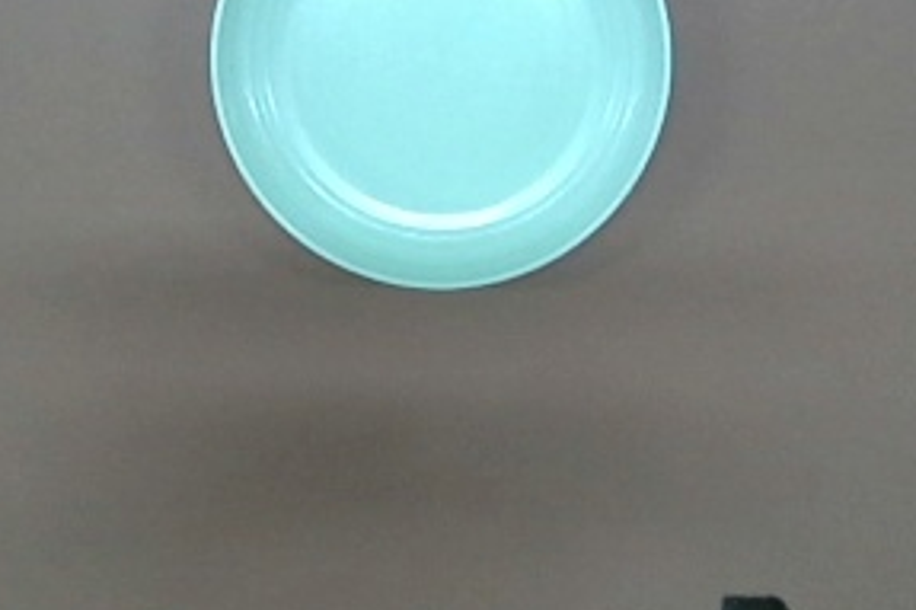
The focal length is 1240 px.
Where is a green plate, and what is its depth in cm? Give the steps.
Position in the image: (438, 14)
Edges: (212, 60), (668, 60)
Span in pixels = 668 − 212 = 456 px
Actual span ≈ 19.7 cm
Depth = focal length × actual span ÷ span in pixels = 1240 × 19.7 ÷ 456 = 53.6 cm
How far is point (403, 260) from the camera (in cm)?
55.0
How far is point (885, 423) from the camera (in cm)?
58.4
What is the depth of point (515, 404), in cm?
58.0
